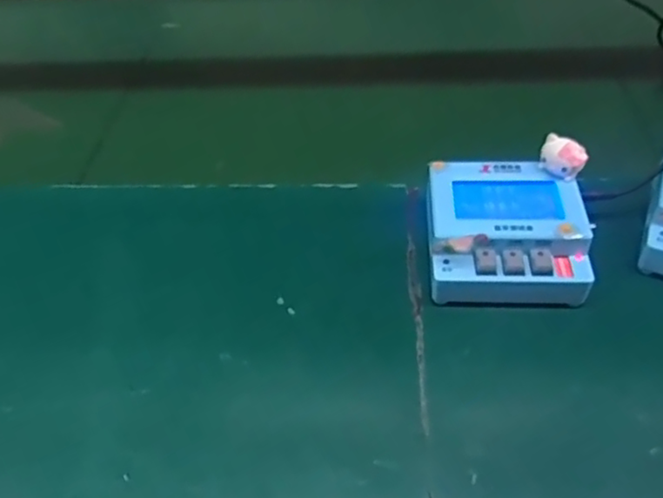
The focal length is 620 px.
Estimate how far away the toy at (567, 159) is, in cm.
42.3
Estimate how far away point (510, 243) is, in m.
0.40
